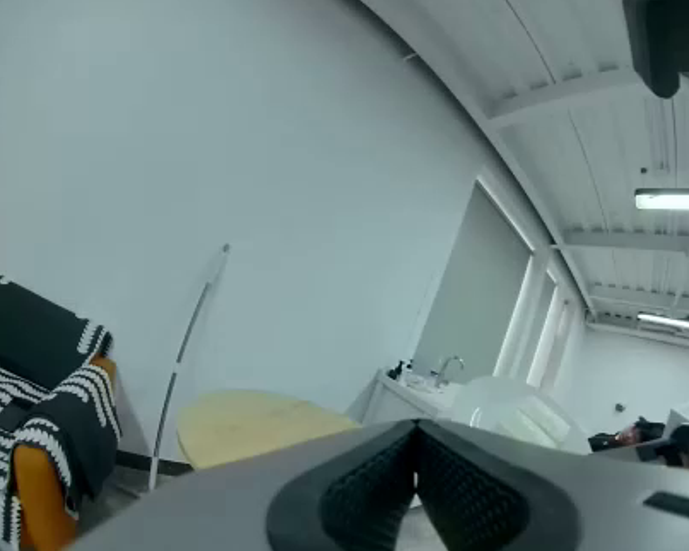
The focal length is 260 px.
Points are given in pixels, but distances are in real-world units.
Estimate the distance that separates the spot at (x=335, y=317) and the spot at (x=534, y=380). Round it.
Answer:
About 10 feet.
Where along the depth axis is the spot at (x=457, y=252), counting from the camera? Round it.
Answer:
About 6 feet.
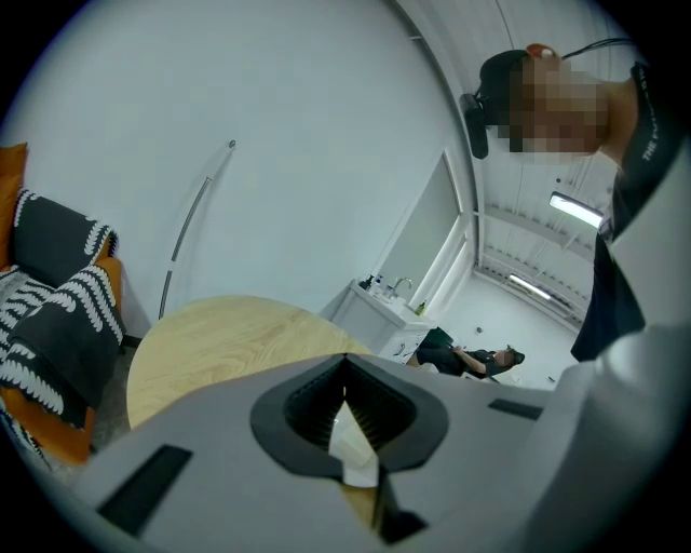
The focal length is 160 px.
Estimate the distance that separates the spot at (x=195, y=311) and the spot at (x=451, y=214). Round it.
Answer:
About 9 feet.
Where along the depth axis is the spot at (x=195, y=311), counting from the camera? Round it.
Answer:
About 1 foot.
